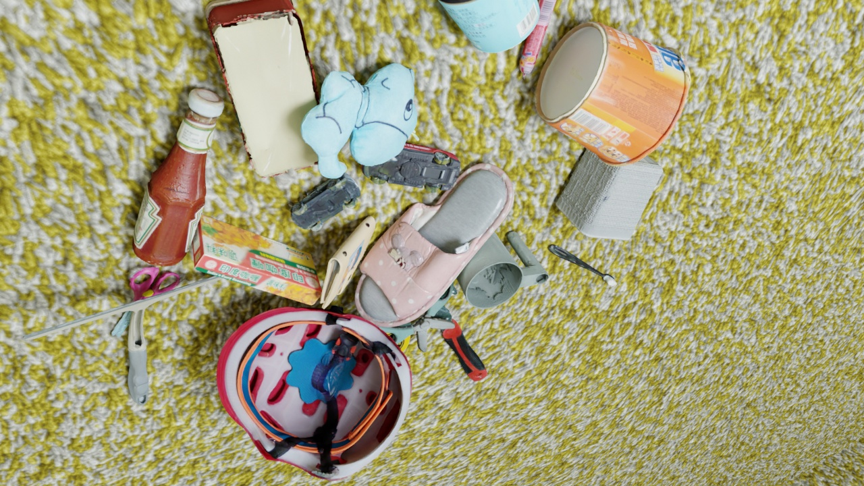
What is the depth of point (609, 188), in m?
0.816
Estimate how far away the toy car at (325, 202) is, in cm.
75.1
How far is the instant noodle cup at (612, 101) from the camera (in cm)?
71.8
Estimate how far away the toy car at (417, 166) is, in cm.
75.1
